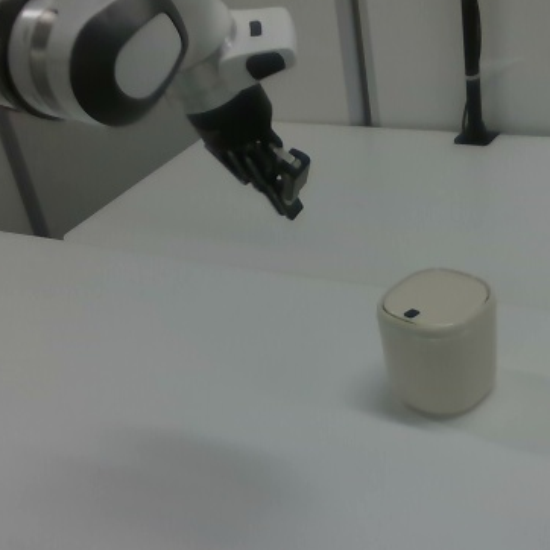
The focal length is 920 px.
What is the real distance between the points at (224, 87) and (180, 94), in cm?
3.9
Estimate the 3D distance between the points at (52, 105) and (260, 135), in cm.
20.3
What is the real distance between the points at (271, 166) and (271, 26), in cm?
13.9
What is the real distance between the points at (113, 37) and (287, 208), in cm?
30.9
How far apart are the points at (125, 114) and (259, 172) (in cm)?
20.4
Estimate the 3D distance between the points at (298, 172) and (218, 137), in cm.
8.3
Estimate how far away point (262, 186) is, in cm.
94.4
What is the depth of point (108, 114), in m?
0.707
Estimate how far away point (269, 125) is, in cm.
86.0
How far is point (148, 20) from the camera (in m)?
0.692
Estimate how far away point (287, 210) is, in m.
0.952
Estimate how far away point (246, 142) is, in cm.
85.1
